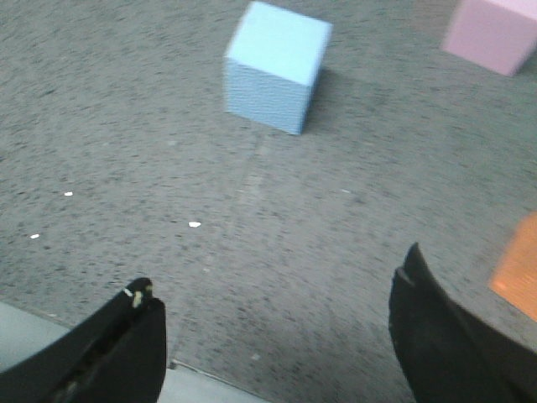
**Question:** Is the pink cube at column 491, row 33 found on the right side of the jaws from the camera's view? Yes or no?
**Answer:** yes

**Question:** Vertically, in the tool's frame, how far is it from the tool tip's line to the pink cube at column 491, row 33?
**Answer:** up by 0.073 m

**Question:** From the fingertips, how far forward (along the gripper axis) is the pink cube at column 491, row 33?
**Answer:** 0.273 m

